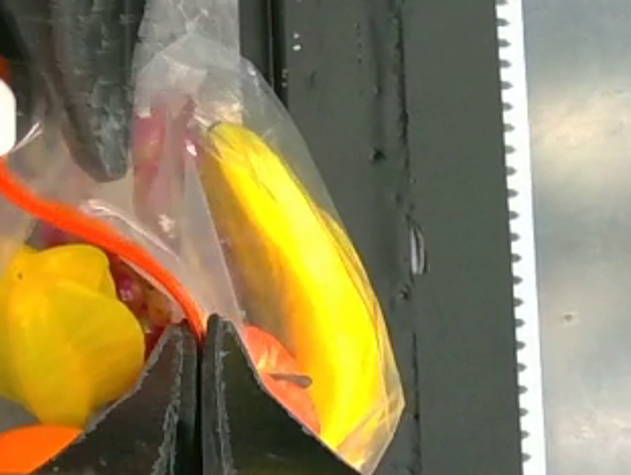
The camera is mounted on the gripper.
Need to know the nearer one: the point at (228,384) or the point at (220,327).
point at (228,384)
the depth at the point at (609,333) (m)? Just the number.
0.43
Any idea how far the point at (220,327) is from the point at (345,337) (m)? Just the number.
0.16
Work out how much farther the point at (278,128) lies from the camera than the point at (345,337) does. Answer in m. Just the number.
0.08
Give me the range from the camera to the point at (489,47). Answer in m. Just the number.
0.42
